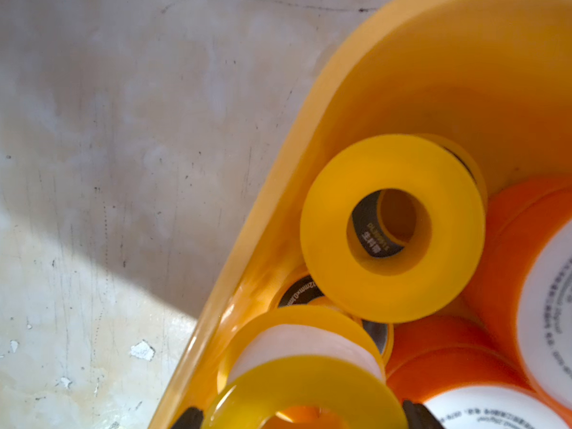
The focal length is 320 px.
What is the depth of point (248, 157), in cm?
15.0
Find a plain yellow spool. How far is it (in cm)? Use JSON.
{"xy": [398, 288], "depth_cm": 11.0}
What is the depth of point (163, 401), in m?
0.11
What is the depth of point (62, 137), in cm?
15.7
